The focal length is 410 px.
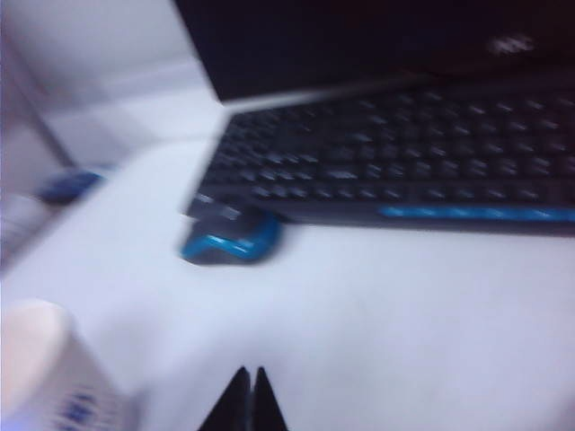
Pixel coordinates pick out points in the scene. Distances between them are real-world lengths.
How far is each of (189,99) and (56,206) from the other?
1.067 ft

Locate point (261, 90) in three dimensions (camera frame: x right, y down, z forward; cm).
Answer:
(-3.0, -12.2, 40.3)

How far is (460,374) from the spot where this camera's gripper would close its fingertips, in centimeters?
15.8

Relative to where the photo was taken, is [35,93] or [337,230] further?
[35,93]

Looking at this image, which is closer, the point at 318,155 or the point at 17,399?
the point at 17,399

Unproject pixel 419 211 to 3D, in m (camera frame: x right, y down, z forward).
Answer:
(0.091, -0.002, 0.294)

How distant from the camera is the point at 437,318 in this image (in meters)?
0.24

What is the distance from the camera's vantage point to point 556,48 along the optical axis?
11.52 inches

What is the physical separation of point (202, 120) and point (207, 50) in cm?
18.3

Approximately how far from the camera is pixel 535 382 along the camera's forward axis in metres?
0.20

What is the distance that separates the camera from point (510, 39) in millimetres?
298

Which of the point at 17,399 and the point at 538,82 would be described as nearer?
the point at 17,399

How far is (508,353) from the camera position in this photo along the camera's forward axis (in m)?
0.21

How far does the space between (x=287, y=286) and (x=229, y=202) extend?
12.1 centimetres

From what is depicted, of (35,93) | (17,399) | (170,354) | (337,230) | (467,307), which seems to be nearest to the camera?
(17,399)

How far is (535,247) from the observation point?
0.852 feet

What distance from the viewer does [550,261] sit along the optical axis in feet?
0.81

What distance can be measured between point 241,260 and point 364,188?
0.12 metres

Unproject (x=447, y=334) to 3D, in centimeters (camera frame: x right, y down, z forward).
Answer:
(8.8, 6.8, 23.2)

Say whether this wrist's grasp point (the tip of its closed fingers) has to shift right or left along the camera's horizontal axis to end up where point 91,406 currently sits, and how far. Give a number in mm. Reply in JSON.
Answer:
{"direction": "left", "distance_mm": 92}

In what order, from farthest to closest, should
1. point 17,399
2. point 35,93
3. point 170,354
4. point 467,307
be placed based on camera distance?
point 35,93, point 170,354, point 467,307, point 17,399

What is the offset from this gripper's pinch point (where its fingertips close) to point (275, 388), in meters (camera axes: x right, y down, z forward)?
(-0.001, 0.065, 0.145)

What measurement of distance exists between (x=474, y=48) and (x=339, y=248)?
7.21 inches

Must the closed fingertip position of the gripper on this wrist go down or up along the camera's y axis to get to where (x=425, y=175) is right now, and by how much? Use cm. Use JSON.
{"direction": "up", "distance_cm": 6.6}

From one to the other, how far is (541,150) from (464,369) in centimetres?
15.7

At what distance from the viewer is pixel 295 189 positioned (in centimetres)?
35.7

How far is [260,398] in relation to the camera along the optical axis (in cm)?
8.4
